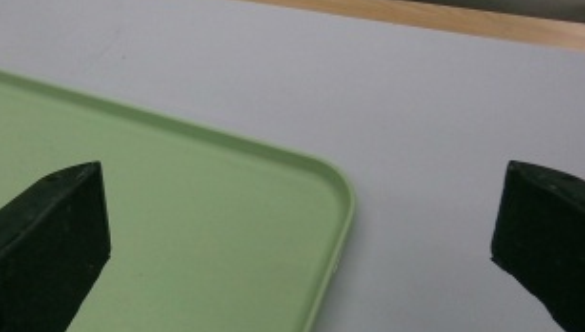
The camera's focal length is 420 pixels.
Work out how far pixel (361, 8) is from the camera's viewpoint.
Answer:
Approximately 44.3 cm
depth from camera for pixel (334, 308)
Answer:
Approximately 19.8 cm
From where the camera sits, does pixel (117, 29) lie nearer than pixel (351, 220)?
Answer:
No
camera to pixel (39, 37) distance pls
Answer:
Approximately 38.2 cm
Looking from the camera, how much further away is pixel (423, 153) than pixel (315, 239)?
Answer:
Approximately 4.5 cm
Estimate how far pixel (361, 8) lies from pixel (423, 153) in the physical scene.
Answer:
Approximately 23.9 cm
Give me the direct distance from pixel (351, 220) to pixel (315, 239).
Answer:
Approximately 2.1 cm
